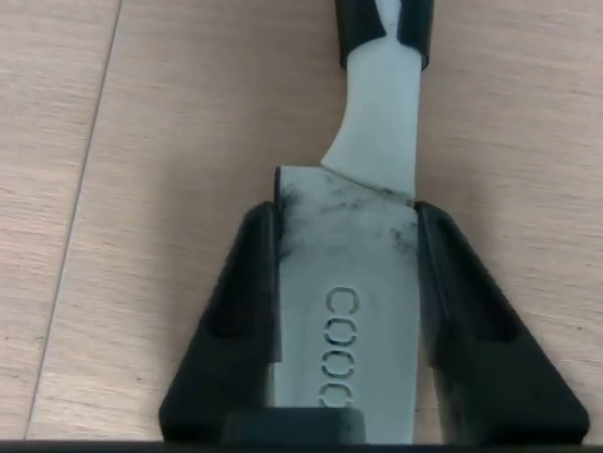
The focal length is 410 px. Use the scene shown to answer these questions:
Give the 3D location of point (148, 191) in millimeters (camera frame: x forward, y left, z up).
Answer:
(137, 50, 11)

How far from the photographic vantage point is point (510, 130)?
14.2 centimetres

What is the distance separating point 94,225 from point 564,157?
0.161 meters

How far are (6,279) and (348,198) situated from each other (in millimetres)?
110

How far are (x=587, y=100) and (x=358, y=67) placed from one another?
0.288 feet

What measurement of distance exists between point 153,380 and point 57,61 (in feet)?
0.376

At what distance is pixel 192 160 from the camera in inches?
5.50

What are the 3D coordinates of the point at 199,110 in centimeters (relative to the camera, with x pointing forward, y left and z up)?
(14.3, 3.5, 4.0)

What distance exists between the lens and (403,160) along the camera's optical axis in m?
0.123

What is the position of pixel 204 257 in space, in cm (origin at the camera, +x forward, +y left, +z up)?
(13.3, 3.1, -1.0)

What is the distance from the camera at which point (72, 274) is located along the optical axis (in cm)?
13.2

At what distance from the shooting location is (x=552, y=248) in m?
0.134

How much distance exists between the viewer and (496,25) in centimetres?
15.0

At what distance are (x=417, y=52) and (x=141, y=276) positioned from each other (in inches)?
4.46

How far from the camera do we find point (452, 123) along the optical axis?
14.3cm

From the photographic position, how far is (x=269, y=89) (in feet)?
0.476

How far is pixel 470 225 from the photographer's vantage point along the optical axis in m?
0.136

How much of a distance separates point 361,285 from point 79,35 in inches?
5.19
